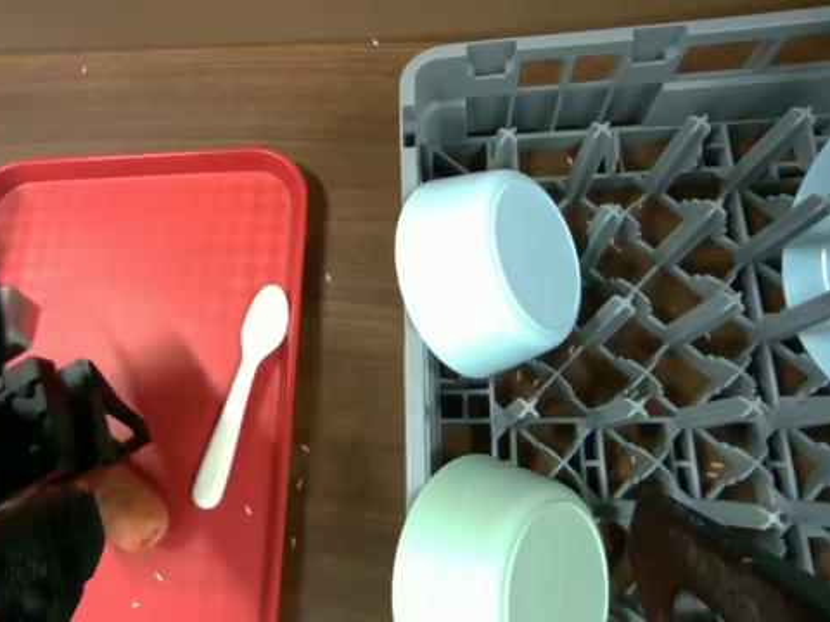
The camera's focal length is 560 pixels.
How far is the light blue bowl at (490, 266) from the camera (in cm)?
29.0
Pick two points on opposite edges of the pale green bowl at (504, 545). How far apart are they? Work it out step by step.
Physical size ≈ 9.8 cm
Edges: (400, 538), (600, 538)
Apparent size = 600 - 400 = 200 px
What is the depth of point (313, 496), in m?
0.373
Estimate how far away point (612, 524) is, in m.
0.337
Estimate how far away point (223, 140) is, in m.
0.465
